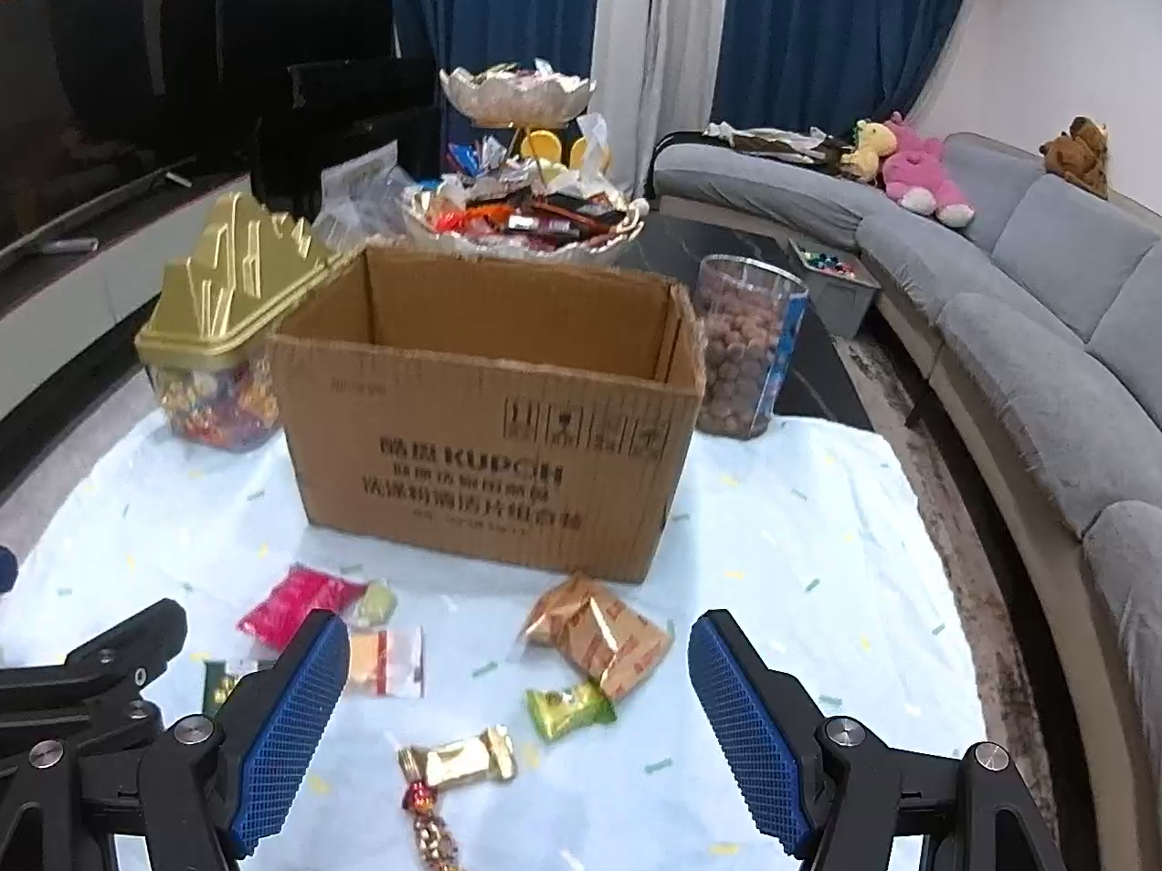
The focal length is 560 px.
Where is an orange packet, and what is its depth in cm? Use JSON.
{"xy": [598, 637], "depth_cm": 28.8}
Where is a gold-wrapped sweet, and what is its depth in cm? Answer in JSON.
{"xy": [461, 760], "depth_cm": 25.6}
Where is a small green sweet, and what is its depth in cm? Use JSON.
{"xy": [568, 712], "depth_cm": 27.7}
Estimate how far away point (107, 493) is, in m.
0.39
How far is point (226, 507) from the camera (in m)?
0.39
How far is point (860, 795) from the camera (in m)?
0.06
